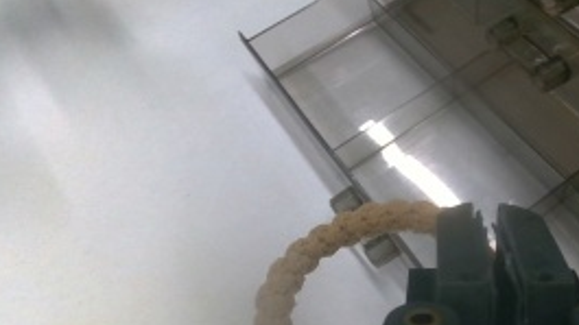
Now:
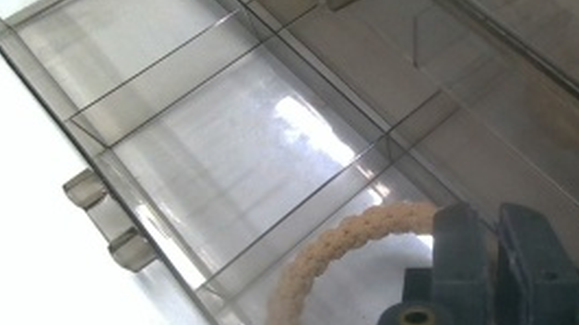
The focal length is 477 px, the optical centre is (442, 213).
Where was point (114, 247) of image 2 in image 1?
[369, 246]
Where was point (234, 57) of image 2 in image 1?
[434, 111]
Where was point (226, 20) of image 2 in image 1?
[427, 81]
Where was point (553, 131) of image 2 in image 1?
out of view
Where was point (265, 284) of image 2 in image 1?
hidden
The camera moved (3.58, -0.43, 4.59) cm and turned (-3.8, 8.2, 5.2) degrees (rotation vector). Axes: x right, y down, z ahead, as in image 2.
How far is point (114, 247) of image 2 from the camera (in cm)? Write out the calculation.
In image 1: (369, 246)
Lens distortion: small
Without the rotation = (369, 246) rotated by (3.8, -8.2, -5.2) degrees = (299, 225)
Shift in x = 299 - 114 = 185 px
Pixels from centre = 299 - 442 = -143 px
Depth = (focal length * move right - pixels from centre * move ahead) / shift = (477 * 3.58 - (-143) * 4.59) / 185 = (1707.66 - (-656.37)) / 185 = 2364.03 / 185 = 12.8 cm
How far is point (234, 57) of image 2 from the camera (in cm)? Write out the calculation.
In image 1: (434, 111)
Lens distortion: small
Without the rotation = (434, 111) rotated by (3.8, -8.2, -5.2) degrees = (353, 80)
Shift in x = 353 - 234 = 119 px
Pixels from centre = 353 - 442 = -89 px
Depth = (focal length * move right - pixels from centre * move ahead) / shift = (477 * 3.58 - (-89) * 4.59) / 119 = (1707.66 - (-408.51)) / 119 = 2116.17 / 119 = 17.8 cm
